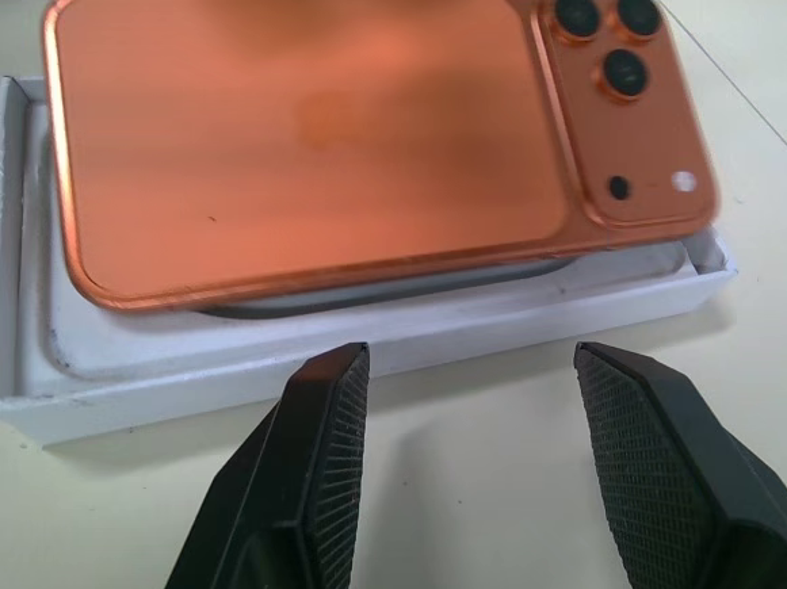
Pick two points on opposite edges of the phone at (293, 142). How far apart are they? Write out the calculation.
True span ≈ 15.9 cm
Opposite edges: (56, 158), (694, 115)
Span in the image = √((694 − 56)² + (158 − 115)²) = 639 px
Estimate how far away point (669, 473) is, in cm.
6.5
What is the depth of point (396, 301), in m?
0.134
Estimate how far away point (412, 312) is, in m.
0.134
